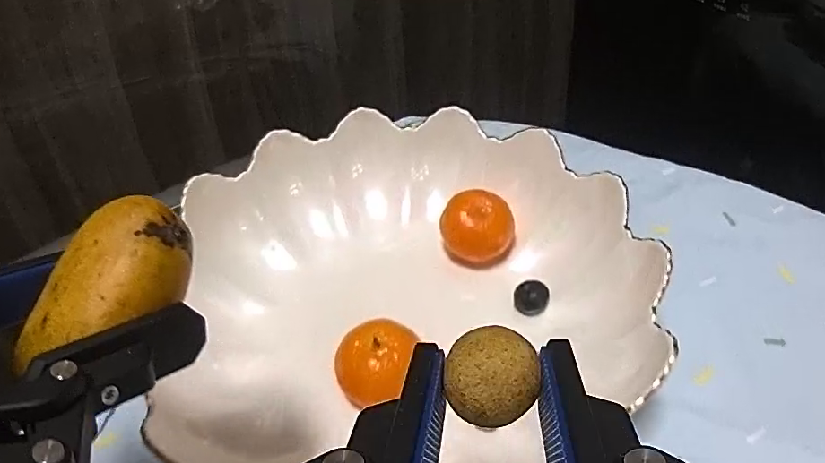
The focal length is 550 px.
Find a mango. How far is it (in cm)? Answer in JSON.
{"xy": [108, 278], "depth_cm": 11.9}
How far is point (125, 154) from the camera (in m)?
0.439
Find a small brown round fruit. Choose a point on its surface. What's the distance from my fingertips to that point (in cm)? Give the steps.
Where the fingertips would meet: pixel (493, 365), depth ≈ 12.9 cm
Small brown round fruit: pixel (490, 376), depth ≈ 10.5 cm
Ahead = object depth - fingertip depth = 10.5 - 12.9 = -2.4 cm
Right of the fingertips ≈ -0.1 cm
Down from the fingertips ≈ -0.4 cm
Total distance = √(ahead² + right² + down²) = √((-2.4)² + (-0.1)² + (-0.4)²) = 2.4 cm
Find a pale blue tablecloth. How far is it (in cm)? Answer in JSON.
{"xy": [822, 340], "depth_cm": 30.1}
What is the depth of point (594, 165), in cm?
43.8
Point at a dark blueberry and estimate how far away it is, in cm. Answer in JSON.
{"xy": [531, 297], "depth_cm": 31.2}
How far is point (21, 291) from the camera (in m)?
0.124
